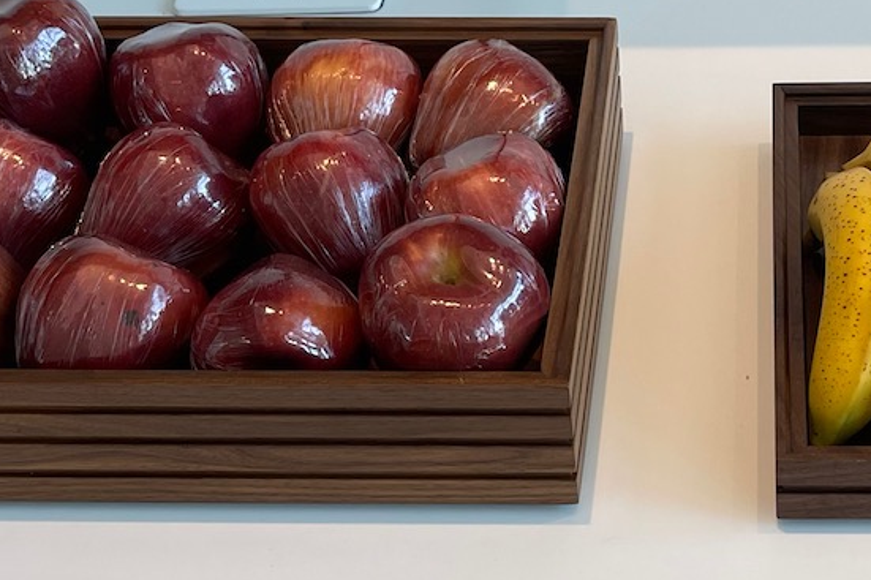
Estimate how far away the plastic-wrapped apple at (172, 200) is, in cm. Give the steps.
Opposite edges: (98, 169), (246, 220)
True span ≈ 8.8 cm
Apparent span = √((246 − 98)² + (220 − 169)²) = 157 px
Focal length ≈ 1690 px
Distance = focal length × true span / apparent span = 1690 × 8.8 / 157 = 94.7 cm
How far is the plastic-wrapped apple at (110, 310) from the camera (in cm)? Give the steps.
Opposite edges: (17, 300), (207, 299)
True span ≈ 9.9 cm
Apparent span = √((207 − 17)² + (300 − 299)²) = 190 px
Distance = focal length × true span / apparent span = 1690 × 9.9 / 190 = 88.1 cm
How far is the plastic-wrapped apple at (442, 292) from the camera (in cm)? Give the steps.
Opposite edges: (357, 292), (550, 292)
True span ≈ 9.9 cm
Apparent span = 550 − 357 = 193 px
Distance = focal length × true span / apparent span = 1690 × 9.9 / 193 = 86.7 cm
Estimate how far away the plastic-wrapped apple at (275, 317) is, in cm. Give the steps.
Opposite edges: (191, 335), (361, 335)
True span ≈ 8.8 cm
Apparent span = 361 − 191 = 170 px
Distance = focal length × true span / apparent span = 1690 × 8.8 / 170 = 87.5 cm
